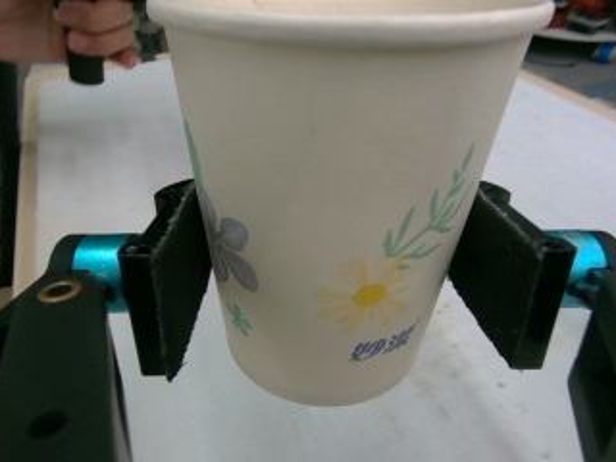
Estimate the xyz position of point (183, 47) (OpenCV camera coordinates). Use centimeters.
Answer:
(-1.8, -2.7, 6.0)

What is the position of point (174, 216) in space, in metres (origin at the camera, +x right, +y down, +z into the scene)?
(-0.026, -0.003, 0.080)

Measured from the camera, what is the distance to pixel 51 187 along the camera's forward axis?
30.4 centimetres

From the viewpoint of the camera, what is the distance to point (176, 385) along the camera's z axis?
0.628 feet

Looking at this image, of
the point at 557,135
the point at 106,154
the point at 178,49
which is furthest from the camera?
the point at 557,135

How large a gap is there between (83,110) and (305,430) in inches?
14.62

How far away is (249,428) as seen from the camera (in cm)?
17.9

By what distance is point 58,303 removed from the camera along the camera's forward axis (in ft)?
0.201

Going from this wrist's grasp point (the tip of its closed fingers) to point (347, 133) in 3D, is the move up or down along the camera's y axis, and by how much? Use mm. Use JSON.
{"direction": "up", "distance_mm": 20}

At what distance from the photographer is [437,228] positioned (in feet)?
0.236

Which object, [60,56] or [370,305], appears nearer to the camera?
[370,305]

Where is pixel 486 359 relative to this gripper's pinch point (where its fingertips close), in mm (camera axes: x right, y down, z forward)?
(82, 57, 96)

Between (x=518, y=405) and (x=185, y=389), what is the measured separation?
0.151 meters

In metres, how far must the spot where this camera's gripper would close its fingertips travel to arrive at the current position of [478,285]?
0.040

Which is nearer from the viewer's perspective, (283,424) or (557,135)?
(283,424)

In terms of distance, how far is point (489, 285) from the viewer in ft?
0.270

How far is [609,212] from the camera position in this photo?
0.301 meters

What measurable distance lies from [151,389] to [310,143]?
0.565 ft

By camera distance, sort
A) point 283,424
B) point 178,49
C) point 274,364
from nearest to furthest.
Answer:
point 178,49
point 274,364
point 283,424

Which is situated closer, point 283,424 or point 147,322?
point 147,322

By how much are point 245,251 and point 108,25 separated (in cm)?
27.4

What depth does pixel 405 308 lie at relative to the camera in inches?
3.23

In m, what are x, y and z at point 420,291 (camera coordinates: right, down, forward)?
(0.022, 0.012, 0.082)

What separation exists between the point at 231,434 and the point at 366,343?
12.1 cm

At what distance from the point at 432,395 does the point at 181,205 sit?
15.8 centimetres

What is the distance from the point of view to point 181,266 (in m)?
0.080

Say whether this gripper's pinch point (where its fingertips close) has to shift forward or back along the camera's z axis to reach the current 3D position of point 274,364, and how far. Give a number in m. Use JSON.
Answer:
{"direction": "back", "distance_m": 0.022}
